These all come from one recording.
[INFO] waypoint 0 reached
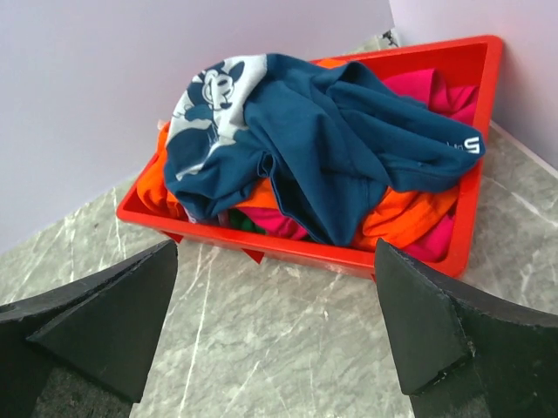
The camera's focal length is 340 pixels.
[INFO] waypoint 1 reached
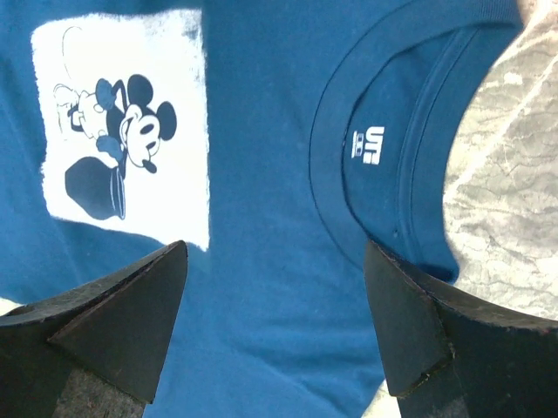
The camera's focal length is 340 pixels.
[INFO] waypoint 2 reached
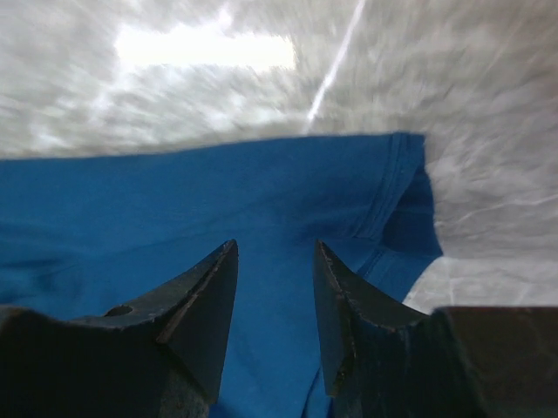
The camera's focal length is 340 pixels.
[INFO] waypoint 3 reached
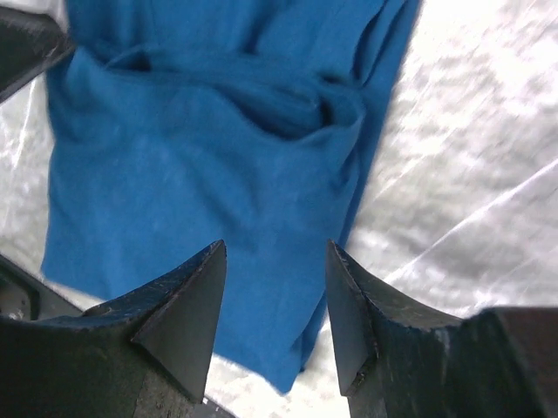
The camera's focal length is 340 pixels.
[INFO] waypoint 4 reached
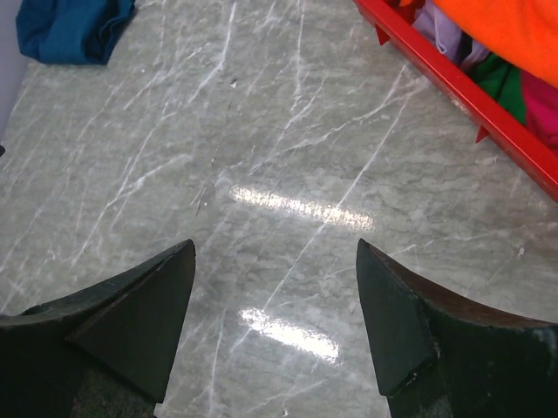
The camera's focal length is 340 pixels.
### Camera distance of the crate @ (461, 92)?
It's roughly 25.0 cm from the lens.

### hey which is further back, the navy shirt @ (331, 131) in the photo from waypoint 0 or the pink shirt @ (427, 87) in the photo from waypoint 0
It's the pink shirt.

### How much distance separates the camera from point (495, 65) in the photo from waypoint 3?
I'd estimate 14.8 cm.

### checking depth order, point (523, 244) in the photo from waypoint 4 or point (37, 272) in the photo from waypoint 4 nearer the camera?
Point (523, 244) in the photo from waypoint 4, it seems.

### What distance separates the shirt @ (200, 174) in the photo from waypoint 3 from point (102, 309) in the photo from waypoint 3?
They're about 13.3 cm apart.

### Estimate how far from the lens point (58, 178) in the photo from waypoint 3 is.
23.6 cm.

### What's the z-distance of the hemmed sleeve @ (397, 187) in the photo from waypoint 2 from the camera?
17.2 cm, roughly.

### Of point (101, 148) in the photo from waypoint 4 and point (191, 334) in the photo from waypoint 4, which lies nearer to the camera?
Should be point (191, 334) in the photo from waypoint 4.

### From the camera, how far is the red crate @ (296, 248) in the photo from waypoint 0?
It's roughly 31.1 cm from the lens.

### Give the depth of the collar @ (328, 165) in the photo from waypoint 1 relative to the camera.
Estimated at 22.1 cm.

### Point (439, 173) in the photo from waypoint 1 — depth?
Point (439, 173) in the photo from waypoint 1 sits about 20.1 cm away.

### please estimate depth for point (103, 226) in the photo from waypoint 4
Maybe 48.8 cm.

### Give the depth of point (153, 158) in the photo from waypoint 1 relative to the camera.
Depth: 27.8 cm.

